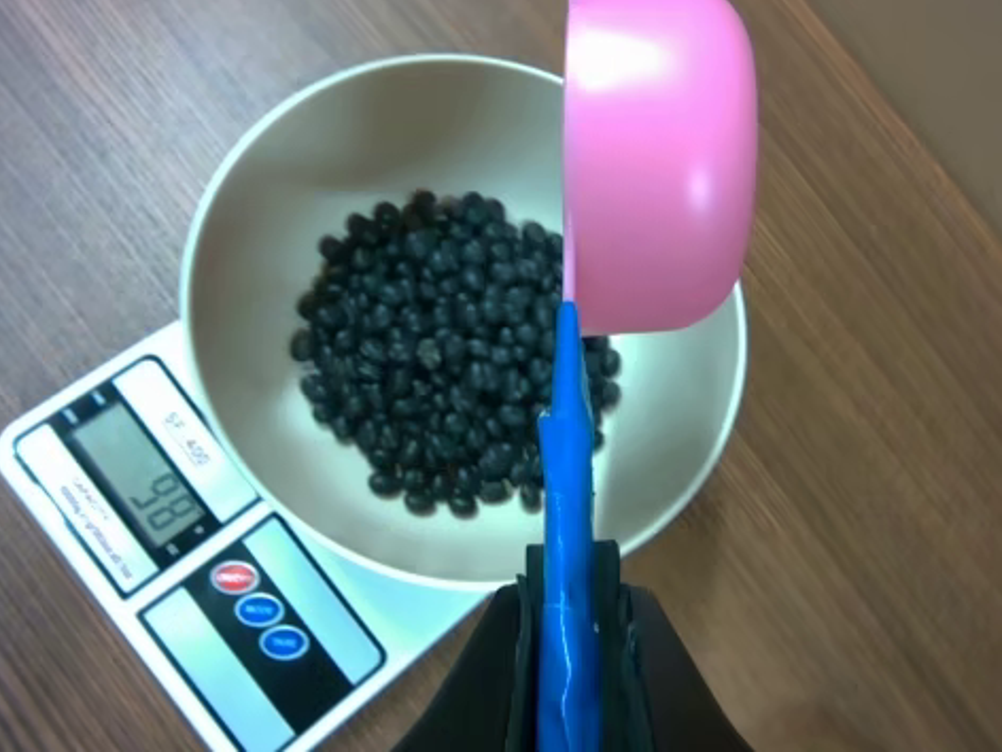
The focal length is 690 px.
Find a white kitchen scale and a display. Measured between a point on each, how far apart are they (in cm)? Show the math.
White kitchen scale: pixel (272, 631), depth ≈ 23.8 cm
Display: pixel (153, 496), depth ≈ 23.9 cm
Difference in the image plane ≈ 6.3 cm
Depth difference = 23.9 − 23.8 = 0.1 cm
Distance = √(difference in the image plane² + depth difference²) = √(6.3² + 0.1²) = 6.3 cm
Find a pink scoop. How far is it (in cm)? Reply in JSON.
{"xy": [659, 149], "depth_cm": 11.9}
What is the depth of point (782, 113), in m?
0.394
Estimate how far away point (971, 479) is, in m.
0.366
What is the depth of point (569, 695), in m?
0.075
